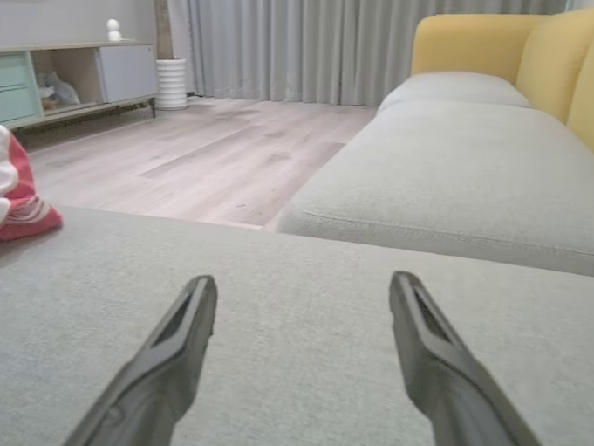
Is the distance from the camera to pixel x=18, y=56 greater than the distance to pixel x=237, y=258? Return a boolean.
true
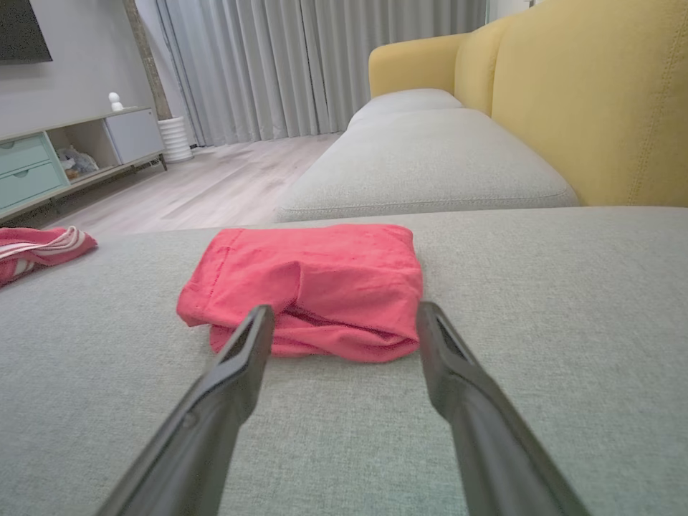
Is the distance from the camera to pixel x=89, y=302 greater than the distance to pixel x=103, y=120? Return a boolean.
false
